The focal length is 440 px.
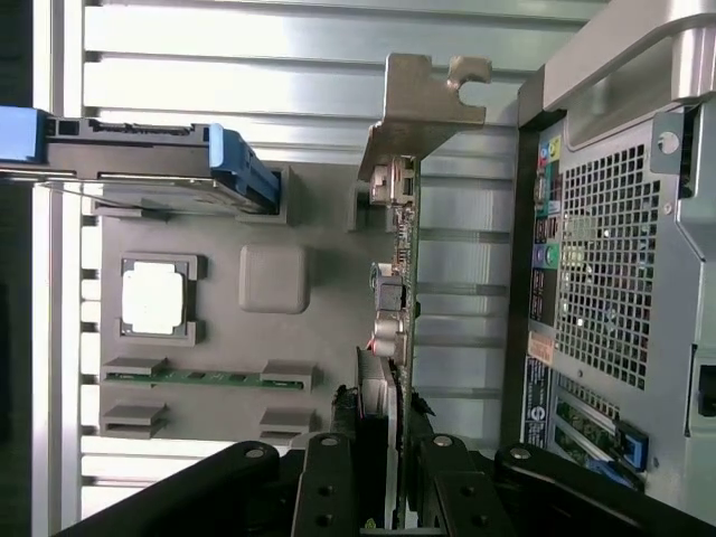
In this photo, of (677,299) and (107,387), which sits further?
(107,387)

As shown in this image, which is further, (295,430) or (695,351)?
(295,430)

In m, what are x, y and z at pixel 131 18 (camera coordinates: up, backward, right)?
(0.185, -0.315, -0.163)

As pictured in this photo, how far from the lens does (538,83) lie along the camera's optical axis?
27.5 centimetres

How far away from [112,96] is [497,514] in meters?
0.36

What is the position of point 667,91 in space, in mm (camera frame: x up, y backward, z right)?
(76, -182, 130)

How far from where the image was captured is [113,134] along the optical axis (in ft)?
0.55

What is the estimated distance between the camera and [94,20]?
31.5 centimetres

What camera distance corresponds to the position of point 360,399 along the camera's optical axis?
134 millimetres

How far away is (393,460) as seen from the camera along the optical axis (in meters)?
0.12

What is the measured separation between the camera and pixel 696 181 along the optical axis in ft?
0.57

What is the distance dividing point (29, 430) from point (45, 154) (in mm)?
267

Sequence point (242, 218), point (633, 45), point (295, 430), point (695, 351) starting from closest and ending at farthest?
point (695, 351) → point (633, 45) → point (242, 218) → point (295, 430)

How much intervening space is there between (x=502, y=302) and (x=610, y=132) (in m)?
0.14

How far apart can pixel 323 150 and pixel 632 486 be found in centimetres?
26.8

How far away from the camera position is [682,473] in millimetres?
166

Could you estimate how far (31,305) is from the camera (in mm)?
325

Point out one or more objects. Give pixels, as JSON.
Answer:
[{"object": "gpu", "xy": [392, 297]}]
